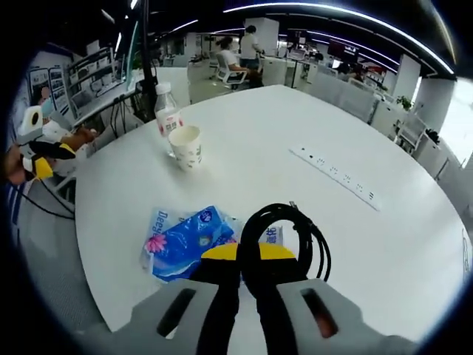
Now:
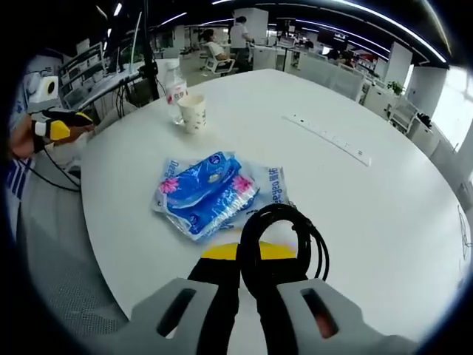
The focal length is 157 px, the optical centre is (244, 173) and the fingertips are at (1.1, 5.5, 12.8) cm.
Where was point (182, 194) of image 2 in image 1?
[171, 256]
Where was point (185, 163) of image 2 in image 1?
[174, 215]
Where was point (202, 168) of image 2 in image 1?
[191, 227]
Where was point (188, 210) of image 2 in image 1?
[176, 277]
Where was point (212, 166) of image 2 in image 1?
[203, 224]
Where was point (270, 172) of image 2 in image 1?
[268, 233]
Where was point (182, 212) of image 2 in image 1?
[169, 278]
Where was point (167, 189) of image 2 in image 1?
[154, 248]
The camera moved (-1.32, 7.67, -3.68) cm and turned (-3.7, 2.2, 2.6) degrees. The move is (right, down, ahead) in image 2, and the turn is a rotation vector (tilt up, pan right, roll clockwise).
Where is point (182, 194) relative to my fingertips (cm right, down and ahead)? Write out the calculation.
Same point in image 1: (171, 256)
Lens distortion: too large to triangulate
Estimated depth ≈ 21.6 cm
Right of the camera ≈ -9.0 cm
Down from the camera ≈ 3.1 cm
From the fingertips = (right, down, depth) − fingertips = (-9.0, 3.1, 21.6) − (1.1, 5.5, 12.8) = (-10.1, -2.4, 8.8) cm
Is that point where the fingertips would close? no
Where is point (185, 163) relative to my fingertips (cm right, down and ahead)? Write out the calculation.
Same point in image 1: (174, 215)
Lens distortion: too large to triangulate
Estimated depth ≈ 26.9 cm
Right of the camera ≈ -10.7 cm
Down from the camera ≈ -1.7 cm
From the fingertips = (right, down, depth) − fingertips = (-10.7, -1.7, 26.9) − (1.1, 5.5, 12.8) = (-11.8, -7.2, 14.1) cm
Is that point where the fingertips would close? no
